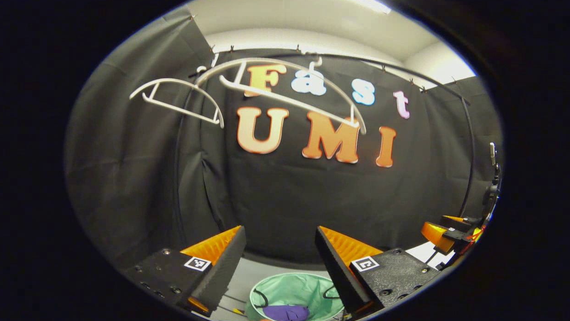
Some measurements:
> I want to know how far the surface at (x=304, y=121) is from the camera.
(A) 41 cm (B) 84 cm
(B) 84 cm
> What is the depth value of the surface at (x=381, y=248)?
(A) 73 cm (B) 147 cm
(A) 73 cm
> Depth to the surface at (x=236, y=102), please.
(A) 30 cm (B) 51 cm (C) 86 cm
(C) 86 cm
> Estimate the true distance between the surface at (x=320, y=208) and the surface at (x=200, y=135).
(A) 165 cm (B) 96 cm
(B) 96 cm
